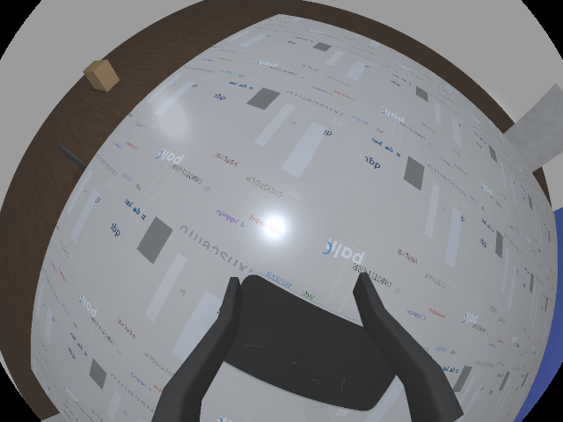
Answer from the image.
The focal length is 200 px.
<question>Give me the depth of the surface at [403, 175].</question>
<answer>6.6 in</answer>
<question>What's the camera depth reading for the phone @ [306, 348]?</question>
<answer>4.4 in</answer>
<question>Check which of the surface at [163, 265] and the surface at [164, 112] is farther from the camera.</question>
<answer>the surface at [164, 112]</answer>
